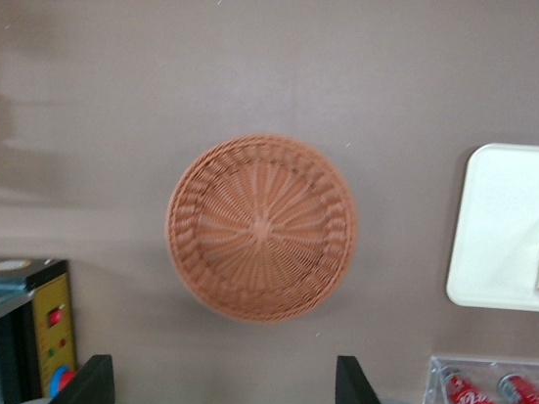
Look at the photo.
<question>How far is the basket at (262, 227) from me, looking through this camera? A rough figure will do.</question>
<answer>63 centimetres</answer>
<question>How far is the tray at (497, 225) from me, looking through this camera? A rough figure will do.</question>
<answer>62 centimetres</answer>
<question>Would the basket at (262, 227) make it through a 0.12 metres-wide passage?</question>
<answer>no</answer>
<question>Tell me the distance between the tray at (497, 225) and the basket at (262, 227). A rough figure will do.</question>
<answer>38 centimetres</answer>
